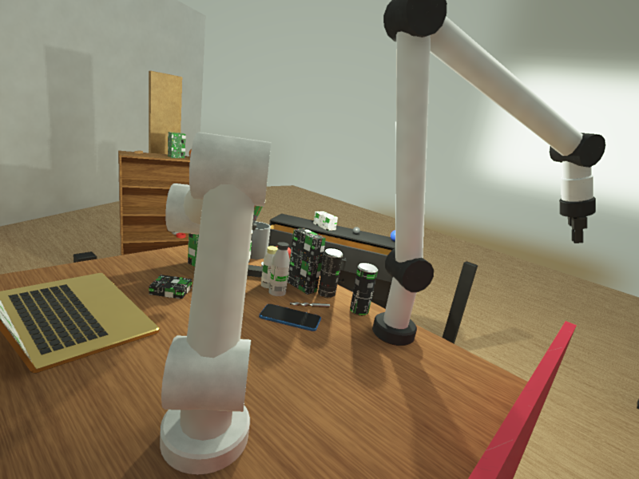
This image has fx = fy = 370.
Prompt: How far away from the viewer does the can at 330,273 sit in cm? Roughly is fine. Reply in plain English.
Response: Roughly 103 cm from the viewpoint.

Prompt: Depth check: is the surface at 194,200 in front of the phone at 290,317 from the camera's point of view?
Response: Yes.

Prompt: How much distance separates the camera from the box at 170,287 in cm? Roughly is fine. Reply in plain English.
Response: Roughly 94 cm.

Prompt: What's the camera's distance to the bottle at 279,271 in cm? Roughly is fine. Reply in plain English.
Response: About 100 cm.

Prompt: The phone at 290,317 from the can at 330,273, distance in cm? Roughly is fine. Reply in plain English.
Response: Around 18 cm, point to point.

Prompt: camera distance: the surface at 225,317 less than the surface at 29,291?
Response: Yes.

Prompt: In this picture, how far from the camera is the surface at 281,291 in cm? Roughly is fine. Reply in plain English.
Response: 103 cm from the camera.

